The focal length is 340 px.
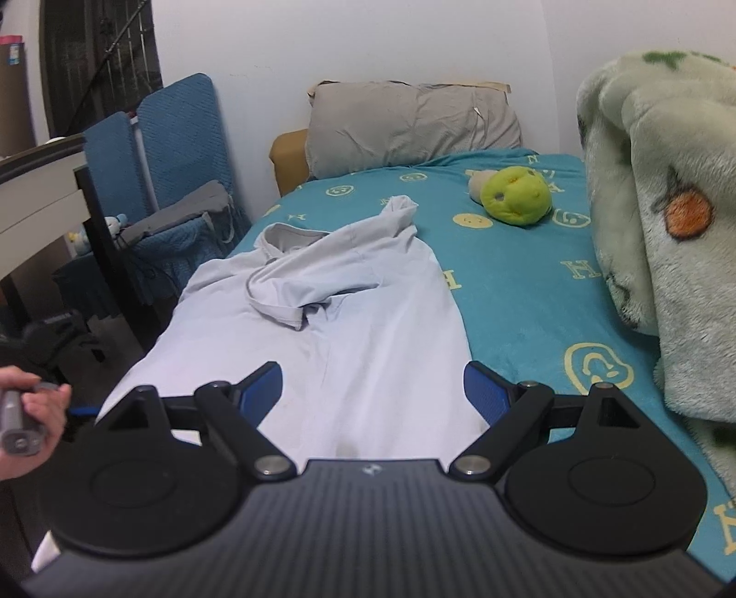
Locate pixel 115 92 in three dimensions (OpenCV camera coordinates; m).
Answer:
(-1.274, -0.961, 1.109)

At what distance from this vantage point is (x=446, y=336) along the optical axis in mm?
298

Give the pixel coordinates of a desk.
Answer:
(41, 183)

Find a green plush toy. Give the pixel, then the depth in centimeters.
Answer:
(514, 193), 53.8 centimeters

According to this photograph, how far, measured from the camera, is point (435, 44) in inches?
39.24

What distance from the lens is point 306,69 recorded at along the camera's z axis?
1.043 meters

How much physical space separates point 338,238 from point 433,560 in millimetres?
448

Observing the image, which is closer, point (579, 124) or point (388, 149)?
point (579, 124)

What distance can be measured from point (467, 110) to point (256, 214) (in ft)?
2.926

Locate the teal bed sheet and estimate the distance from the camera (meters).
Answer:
(520, 286), 0.378 meters

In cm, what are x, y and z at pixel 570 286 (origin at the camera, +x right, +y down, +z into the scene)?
(24.5, 0.0, 37.6)

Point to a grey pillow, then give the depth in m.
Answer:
[409, 123], 0.945 m

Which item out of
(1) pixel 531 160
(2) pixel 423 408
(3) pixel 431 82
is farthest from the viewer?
(3) pixel 431 82

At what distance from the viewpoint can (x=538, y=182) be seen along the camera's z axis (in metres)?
0.537

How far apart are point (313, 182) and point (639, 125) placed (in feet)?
3.095

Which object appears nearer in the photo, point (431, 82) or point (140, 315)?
point (140, 315)

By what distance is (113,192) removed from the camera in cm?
112.8

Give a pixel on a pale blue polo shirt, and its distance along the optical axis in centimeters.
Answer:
[330,295], 37.4 centimeters

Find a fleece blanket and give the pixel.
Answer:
(666, 220)

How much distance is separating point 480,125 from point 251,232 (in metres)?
0.736

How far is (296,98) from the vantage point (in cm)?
109.3

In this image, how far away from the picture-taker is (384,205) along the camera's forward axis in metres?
0.710

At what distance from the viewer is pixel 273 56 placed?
1.017 m
